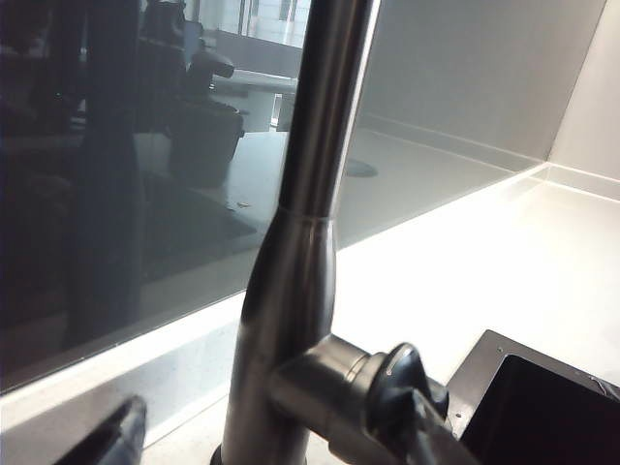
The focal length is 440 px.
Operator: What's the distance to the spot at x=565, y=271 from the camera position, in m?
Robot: about 0.578 metres
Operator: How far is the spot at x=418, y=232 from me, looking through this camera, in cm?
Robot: about 48.5 centimetres
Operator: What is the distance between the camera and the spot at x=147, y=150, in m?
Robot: about 0.196 metres
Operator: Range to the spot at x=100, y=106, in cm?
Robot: about 17.3 centimetres
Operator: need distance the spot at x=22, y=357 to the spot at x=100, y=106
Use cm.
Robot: about 10.8 centimetres
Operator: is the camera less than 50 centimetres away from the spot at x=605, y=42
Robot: no
